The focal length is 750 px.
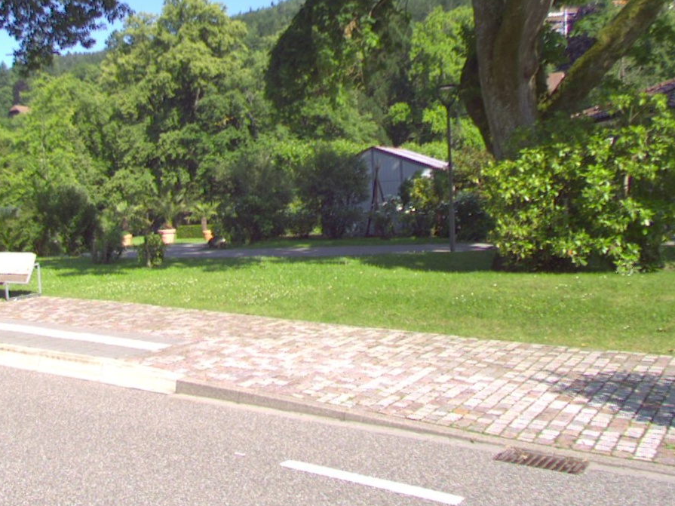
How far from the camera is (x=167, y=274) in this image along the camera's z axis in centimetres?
1515

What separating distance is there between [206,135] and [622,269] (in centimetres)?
6288

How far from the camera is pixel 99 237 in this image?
73.1 ft

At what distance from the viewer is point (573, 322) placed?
9.09m

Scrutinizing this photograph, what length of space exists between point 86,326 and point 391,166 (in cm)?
2268

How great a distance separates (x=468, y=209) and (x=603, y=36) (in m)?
11.8

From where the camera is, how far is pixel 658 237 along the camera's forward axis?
38.8 feet

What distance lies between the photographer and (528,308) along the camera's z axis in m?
9.73

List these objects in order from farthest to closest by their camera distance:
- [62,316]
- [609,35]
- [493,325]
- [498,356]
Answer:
[609,35], [62,316], [493,325], [498,356]

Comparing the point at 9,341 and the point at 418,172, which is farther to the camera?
the point at 418,172

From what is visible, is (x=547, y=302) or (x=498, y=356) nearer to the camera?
(x=498, y=356)

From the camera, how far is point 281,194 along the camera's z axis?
104 feet

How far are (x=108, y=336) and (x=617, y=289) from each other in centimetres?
618

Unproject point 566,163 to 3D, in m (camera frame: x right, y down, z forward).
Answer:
(3.39, -1.34, 12.34)

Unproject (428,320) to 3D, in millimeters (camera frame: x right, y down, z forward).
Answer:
(1072, 790, 9695)

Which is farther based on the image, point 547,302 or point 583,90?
point 583,90

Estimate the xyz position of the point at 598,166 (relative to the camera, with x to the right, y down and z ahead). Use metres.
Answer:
(3.66, -1.23, 11.79)

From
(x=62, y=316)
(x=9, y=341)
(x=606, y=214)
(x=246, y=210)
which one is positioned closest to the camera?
(x=9, y=341)

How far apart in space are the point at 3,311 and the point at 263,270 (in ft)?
18.5

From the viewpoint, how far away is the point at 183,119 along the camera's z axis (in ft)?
242

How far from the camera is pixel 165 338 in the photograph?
8590 mm

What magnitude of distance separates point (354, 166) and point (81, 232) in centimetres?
1129

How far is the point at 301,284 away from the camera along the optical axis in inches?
474
